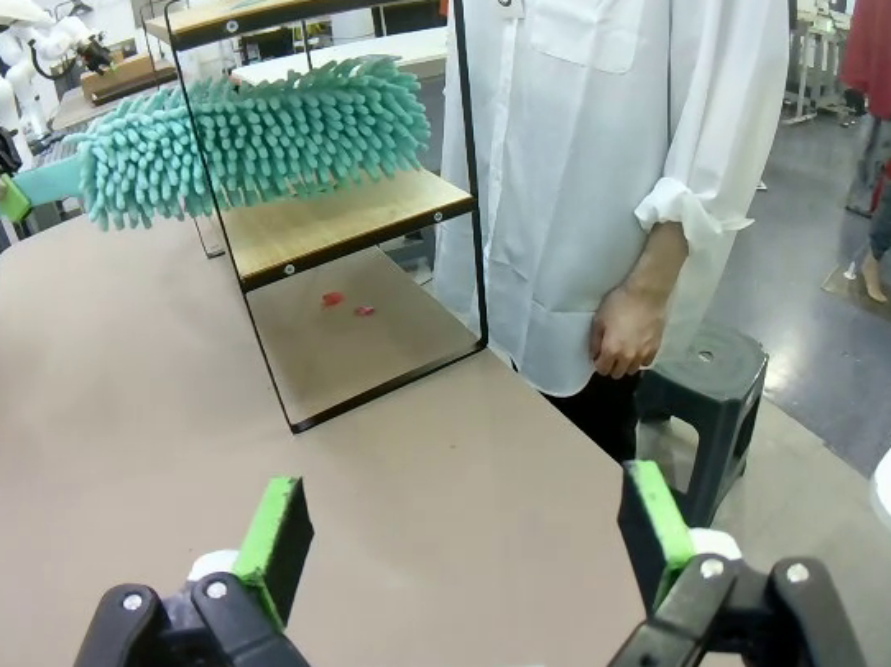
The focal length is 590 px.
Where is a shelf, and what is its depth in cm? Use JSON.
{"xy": [349, 222], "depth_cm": 47.0}
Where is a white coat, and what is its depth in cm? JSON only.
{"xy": [620, 120], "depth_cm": 51.3}
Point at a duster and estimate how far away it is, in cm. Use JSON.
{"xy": [250, 135], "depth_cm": 41.9}
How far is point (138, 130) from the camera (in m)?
0.401
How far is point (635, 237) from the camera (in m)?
0.579
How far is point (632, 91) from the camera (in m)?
0.505
